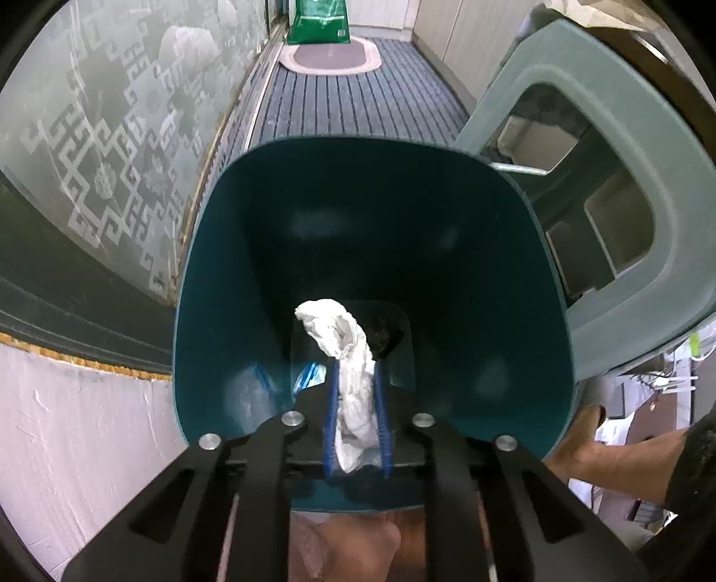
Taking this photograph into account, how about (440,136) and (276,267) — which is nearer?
(276,267)

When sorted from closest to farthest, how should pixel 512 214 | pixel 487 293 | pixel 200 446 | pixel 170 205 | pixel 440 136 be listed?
pixel 200 446, pixel 512 214, pixel 487 293, pixel 170 205, pixel 440 136

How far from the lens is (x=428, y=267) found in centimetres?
31.6

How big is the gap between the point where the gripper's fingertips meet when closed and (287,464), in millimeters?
70

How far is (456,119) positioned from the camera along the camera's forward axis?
0.64 metres

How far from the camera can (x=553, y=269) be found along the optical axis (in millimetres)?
147

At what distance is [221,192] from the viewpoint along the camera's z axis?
0.494 ft

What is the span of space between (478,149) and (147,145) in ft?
1.10

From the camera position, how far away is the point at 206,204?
5.41 inches

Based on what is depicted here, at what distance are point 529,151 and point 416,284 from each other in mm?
532

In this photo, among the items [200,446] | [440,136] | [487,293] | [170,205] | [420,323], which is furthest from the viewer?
[440,136]

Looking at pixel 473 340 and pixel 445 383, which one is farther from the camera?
pixel 445 383

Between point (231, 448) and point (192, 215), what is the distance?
12.88 inches

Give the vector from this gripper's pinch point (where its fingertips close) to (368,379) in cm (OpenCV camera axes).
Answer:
(0.6, 0.2, -1.3)

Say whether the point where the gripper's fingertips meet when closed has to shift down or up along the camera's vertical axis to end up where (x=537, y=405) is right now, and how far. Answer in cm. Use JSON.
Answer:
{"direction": "down", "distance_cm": 3.9}

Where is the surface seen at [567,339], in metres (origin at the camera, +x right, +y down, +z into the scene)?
(0.131, 0.027, 0.131)

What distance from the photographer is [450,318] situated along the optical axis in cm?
29.6

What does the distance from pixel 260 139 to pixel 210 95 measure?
0.25 meters

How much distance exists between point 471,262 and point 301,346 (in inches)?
10.19

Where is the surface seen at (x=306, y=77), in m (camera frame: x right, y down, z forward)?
(-0.156, -0.693, 0.657)

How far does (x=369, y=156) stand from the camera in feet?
0.61

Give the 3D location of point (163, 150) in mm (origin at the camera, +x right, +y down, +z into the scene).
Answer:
(-206, -156, 209)

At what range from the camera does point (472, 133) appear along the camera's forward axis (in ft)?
0.77

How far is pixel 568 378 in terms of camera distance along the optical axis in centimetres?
12.5

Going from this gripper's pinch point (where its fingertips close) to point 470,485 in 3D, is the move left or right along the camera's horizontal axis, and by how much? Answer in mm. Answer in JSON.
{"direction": "right", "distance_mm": 28}

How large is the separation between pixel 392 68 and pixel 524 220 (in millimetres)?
954
